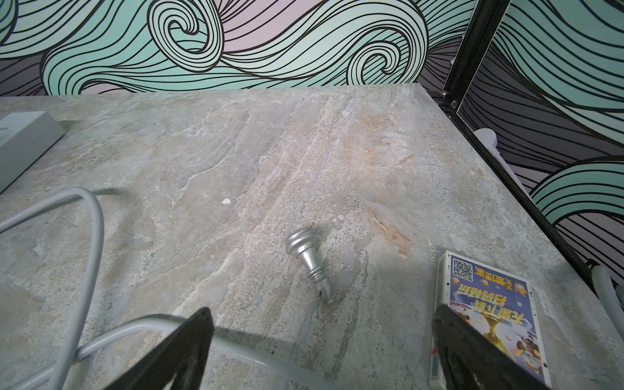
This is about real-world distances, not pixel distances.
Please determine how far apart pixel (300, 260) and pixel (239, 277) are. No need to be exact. 51 mm
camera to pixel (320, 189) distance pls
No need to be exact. 244 mm
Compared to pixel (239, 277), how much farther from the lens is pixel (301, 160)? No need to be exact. 93 mm
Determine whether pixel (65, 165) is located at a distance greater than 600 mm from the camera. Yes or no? no
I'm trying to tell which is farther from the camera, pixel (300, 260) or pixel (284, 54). pixel (284, 54)
